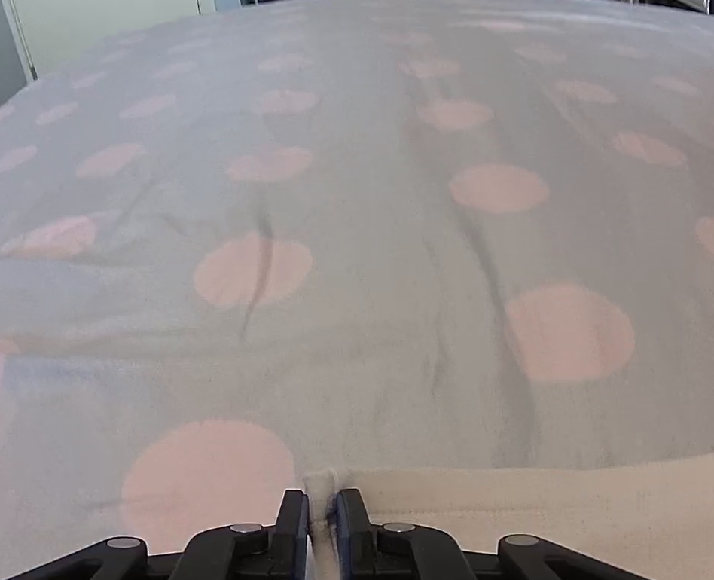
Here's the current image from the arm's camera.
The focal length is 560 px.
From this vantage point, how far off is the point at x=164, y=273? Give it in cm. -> Approximately 33.3 centimetres.
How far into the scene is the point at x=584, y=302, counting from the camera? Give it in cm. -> That's 28.7 centimetres.
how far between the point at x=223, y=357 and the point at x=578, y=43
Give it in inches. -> Looks like 29.3 inches.
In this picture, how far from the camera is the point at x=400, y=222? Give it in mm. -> Maybe 358 millimetres.
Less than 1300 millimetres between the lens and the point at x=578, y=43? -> yes
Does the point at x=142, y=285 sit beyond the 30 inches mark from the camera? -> no
